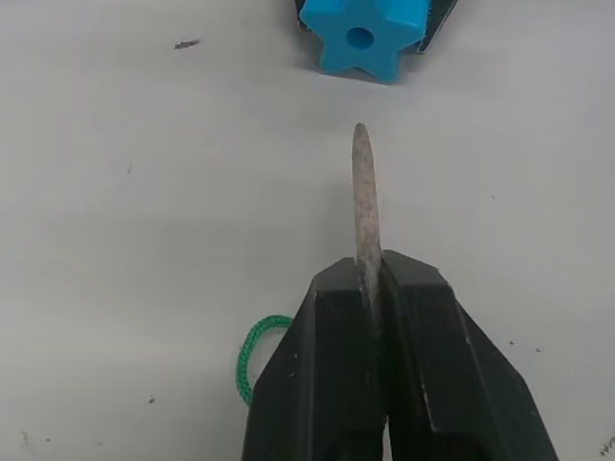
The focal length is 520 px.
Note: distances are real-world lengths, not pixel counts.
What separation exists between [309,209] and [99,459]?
0.237 feet

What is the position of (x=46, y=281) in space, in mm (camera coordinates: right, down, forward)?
(-63, 12, 125)

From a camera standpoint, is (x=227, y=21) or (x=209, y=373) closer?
(x=209, y=373)

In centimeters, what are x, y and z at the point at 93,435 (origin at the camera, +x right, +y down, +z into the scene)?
(-4.5, 4.3, 11.0)

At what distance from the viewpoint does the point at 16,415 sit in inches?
4.47

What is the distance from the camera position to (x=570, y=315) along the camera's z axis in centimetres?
12.0

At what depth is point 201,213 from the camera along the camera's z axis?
131mm

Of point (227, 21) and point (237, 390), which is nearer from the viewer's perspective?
point (237, 390)

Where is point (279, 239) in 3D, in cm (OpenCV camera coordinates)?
(-0.7, 0.2, 12.8)

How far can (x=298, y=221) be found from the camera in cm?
13.0

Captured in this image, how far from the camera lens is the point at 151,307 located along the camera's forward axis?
121 mm

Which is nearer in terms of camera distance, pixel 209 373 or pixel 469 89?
pixel 209 373

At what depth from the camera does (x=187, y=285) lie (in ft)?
0.40

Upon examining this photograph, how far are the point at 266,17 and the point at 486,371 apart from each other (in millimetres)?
132

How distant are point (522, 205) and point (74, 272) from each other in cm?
11.3

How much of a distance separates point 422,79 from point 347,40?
0.090ft

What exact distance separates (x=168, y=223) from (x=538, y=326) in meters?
0.09

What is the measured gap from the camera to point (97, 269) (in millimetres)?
126

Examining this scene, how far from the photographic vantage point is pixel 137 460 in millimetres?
107

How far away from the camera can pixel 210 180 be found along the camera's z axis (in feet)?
0.45

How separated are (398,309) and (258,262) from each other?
5.9 centimetres
